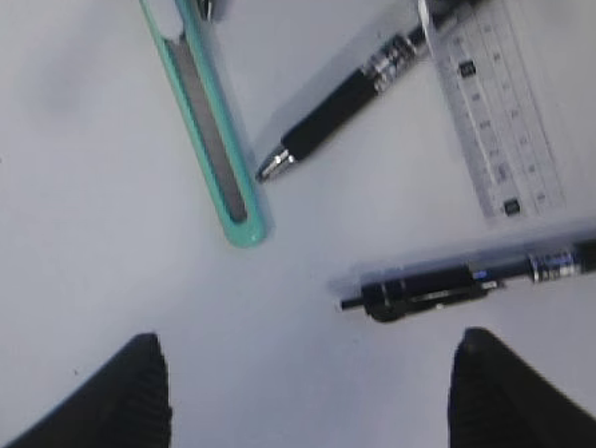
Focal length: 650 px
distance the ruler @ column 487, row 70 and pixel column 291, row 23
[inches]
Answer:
~2.8 inches
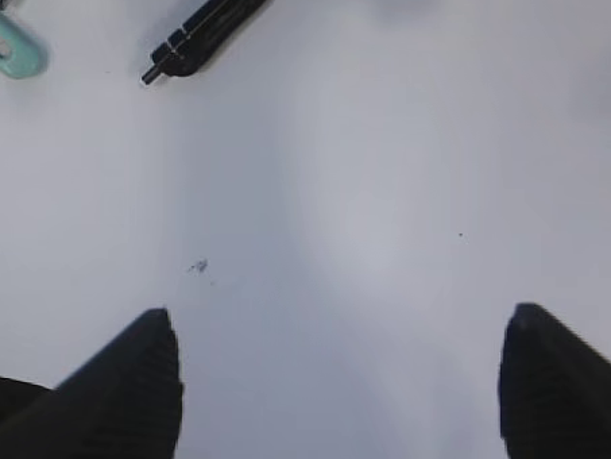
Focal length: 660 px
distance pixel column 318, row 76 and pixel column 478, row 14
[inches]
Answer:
~2.6 inches
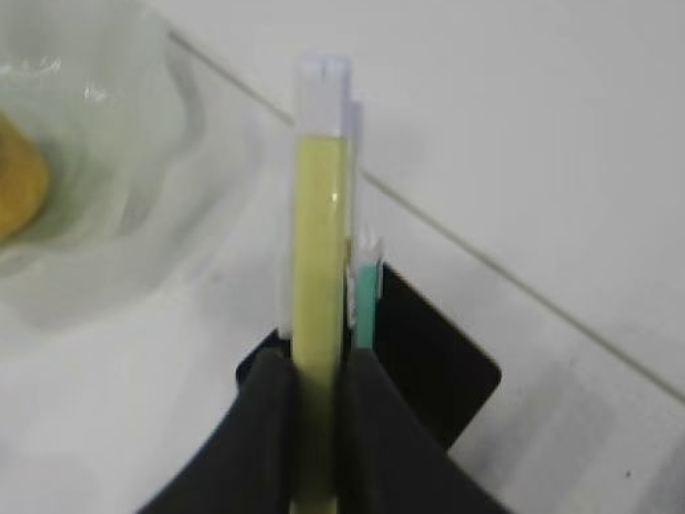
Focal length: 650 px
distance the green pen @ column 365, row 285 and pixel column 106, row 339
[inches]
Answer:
~6.5 inches
